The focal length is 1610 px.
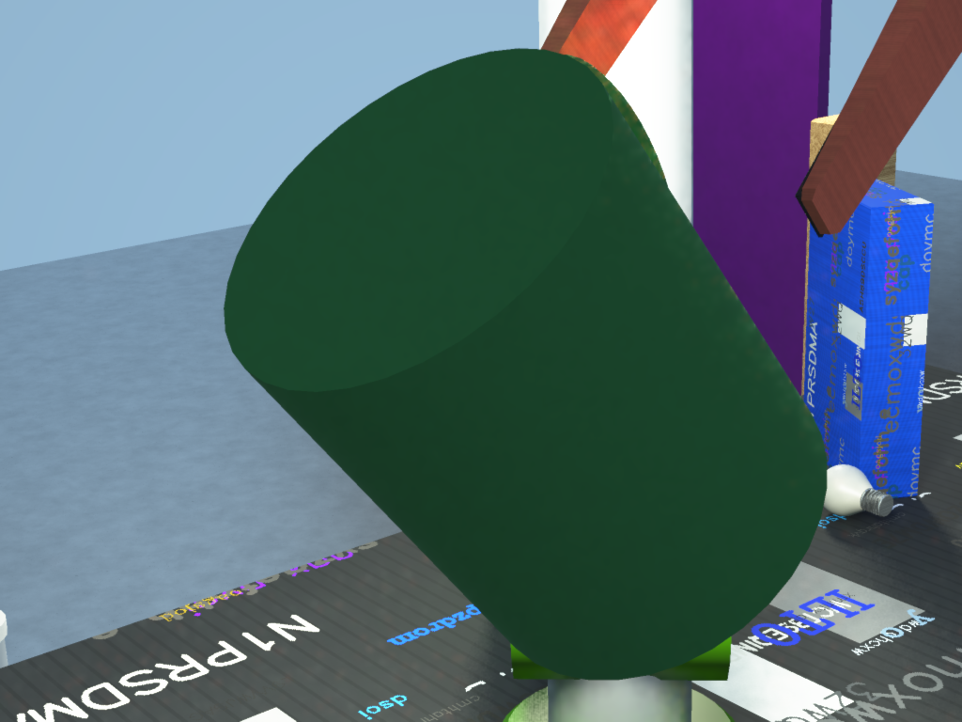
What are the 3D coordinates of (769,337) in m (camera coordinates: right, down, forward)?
(0.577, -0.046, 3.217)

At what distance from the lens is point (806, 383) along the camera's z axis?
1.049 metres

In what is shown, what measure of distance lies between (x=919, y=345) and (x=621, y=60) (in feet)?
1.406

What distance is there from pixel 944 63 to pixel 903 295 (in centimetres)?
68.3

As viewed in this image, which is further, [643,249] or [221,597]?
[221,597]

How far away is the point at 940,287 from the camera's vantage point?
4.801m

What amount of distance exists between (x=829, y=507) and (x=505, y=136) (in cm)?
74.2

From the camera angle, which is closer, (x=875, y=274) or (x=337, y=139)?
(x=337, y=139)

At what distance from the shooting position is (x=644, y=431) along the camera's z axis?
25.0 centimetres

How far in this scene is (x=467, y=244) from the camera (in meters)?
0.242

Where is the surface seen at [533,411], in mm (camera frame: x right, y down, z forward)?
(8, 7, 239)

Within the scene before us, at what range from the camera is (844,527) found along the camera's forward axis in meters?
0.950

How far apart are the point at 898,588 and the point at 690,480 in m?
0.649

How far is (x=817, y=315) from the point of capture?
3.348 feet

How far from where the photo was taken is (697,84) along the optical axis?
10.577 feet

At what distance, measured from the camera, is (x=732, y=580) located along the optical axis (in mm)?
274

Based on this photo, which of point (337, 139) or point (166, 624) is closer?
point (337, 139)
